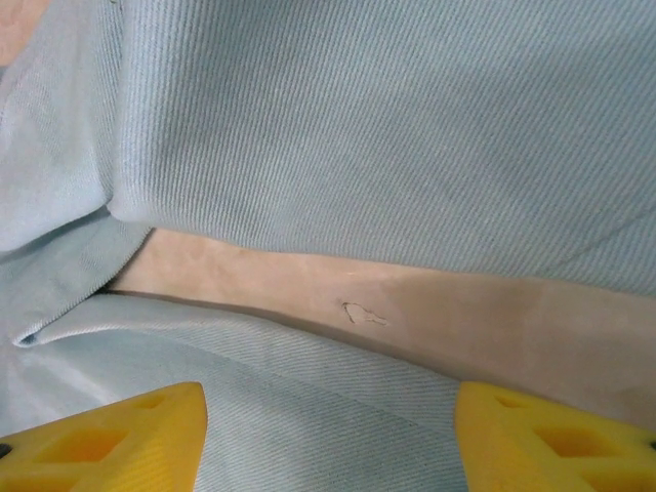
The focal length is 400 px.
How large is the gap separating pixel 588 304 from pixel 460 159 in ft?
0.159

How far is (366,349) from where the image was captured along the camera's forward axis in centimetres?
13.6

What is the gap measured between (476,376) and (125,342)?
0.537 ft

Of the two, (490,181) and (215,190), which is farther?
(215,190)

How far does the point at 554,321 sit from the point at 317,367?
0.248 ft

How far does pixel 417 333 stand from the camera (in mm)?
126

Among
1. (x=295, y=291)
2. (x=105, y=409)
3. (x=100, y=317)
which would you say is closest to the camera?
(x=105, y=409)

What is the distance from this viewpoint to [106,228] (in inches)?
7.90

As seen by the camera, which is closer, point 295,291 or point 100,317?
point 295,291

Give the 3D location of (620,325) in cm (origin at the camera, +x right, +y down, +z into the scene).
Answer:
(7.1, 1.8, 9.7)

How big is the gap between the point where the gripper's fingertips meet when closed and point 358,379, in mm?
41

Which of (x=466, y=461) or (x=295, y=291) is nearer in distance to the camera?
(x=466, y=461)

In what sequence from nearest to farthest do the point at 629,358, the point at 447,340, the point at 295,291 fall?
the point at 629,358 < the point at 447,340 < the point at 295,291

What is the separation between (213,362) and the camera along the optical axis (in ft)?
0.541

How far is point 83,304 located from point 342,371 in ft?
0.495

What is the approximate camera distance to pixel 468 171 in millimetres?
98

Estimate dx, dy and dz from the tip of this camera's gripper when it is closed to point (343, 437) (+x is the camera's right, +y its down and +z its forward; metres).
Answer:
(0.005, 0.026, 0.039)

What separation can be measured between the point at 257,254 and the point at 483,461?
10.5 cm

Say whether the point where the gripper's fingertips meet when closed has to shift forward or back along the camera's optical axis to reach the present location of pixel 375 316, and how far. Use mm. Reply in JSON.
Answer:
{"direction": "forward", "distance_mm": 39}

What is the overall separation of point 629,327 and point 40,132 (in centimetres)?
21.4

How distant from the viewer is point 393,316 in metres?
0.129

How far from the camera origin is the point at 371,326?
5.28 inches

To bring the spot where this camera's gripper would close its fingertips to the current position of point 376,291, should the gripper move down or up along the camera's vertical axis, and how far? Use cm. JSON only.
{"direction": "up", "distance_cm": 2.2}

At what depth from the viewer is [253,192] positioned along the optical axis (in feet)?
0.393

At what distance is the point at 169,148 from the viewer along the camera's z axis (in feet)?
0.381

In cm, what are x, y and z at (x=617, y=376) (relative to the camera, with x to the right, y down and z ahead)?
(7.2, 3.1, 9.9)

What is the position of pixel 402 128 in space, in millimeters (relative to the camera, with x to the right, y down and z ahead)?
(19, -31, 102)
